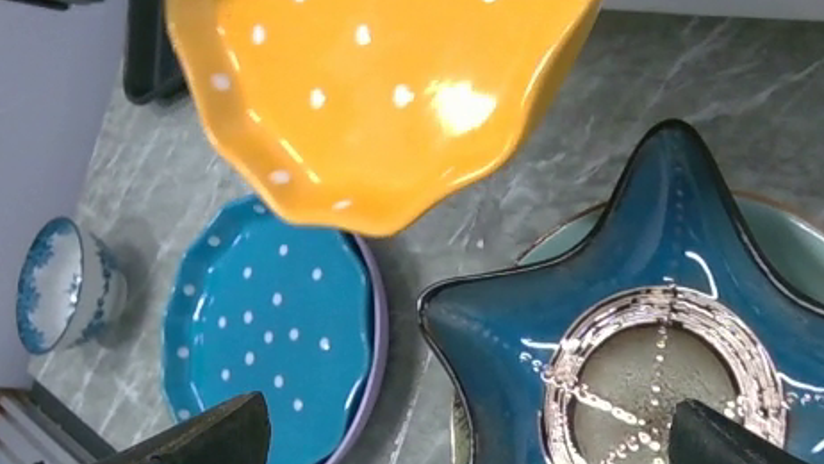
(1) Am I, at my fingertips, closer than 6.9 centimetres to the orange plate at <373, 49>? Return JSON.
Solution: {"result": false}
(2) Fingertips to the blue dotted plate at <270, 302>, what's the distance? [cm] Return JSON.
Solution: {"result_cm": 34.7}
